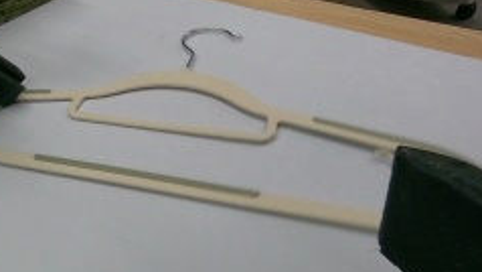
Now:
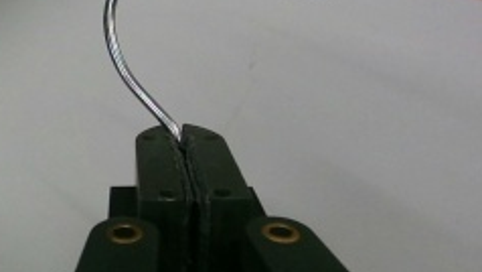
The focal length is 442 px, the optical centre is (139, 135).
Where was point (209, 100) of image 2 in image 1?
[138, 50]
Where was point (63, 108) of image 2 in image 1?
[64, 55]
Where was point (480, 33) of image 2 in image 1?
[271, 24]
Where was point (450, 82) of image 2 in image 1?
[252, 40]
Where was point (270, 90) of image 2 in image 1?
[168, 46]
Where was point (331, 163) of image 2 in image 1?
[191, 66]
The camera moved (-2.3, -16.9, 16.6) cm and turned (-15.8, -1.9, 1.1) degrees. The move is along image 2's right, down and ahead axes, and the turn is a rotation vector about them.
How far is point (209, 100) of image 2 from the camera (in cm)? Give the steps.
In image 1: (138, 50)
Lens distortion: small
Without the rotation = (138, 50) rotated by (15.8, 1.9, -1.1) degrees = (150, -87)
Parallax in y = -87 − 100 = -187 px
Pixels from centre = -87 − 135 = -222 px
Depth = (focal length × move down − pixels from centre × move ahead) / parallax = (442 × (-16.9) − (-222) × 16.6) / (-187) = (-7469.8 − (-3685.2)) / (-187) = -3784.6 / (-187) = 20.2 cm
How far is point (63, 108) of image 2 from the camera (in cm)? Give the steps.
In image 1: (64, 55)
Lens distortion: small
Without the rotation = (64, 55) rotated by (15.8, 1.9, -1.1) degrees = (70, -79)
Parallax in y = -79 − 108 = -187 px
Pixels from centre = -79 − 135 = -214 px
Depth = (focal length × move down − pixels from centre × move ahead) / parallax = (442 × (-16.9) − (-214) × 16.6) / (-187) = (-7469.8 − (-3552.4)) / (-187) = -3917.4 / (-187) = 20.9 cm
